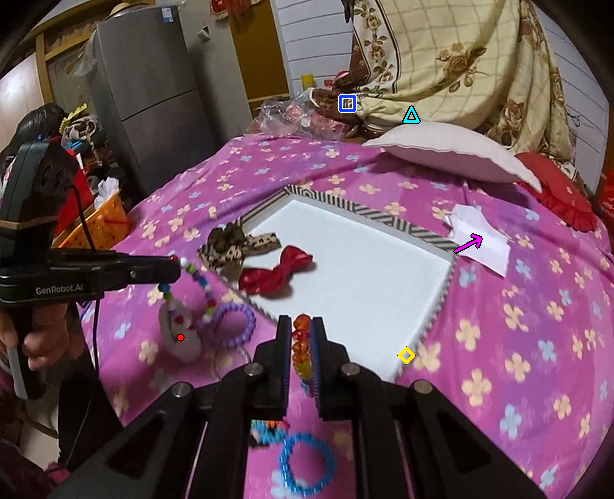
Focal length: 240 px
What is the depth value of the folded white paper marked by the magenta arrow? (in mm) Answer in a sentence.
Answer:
The distance from the camera to the folded white paper marked by the magenta arrow is 288 millimeters.
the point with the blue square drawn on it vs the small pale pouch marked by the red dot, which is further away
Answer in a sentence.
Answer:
In terms of distance to the camera, between the point with the blue square drawn on it and the small pale pouch marked by the red dot the larger belongs to the point with the blue square drawn on it.
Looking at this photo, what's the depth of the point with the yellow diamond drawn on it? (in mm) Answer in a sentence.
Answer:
The picture puts the point with the yellow diamond drawn on it at a depth of 209 millimeters.
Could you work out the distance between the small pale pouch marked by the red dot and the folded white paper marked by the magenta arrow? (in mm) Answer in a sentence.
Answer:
The direct distance between the small pale pouch marked by the red dot and the folded white paper marked by the magenta arrow works out to 447 millimeters.
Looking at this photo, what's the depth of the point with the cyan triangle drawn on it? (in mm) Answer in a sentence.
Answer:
In this image, the depth of the point with the cyan triangle drawn on it is roughly 641 millimeters.
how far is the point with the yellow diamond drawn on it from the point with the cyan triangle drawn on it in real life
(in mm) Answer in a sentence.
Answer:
The point with the cyan triangle drawn on it and the point with the yellow diamond drawn on it sit about 816 millimeters from each other.
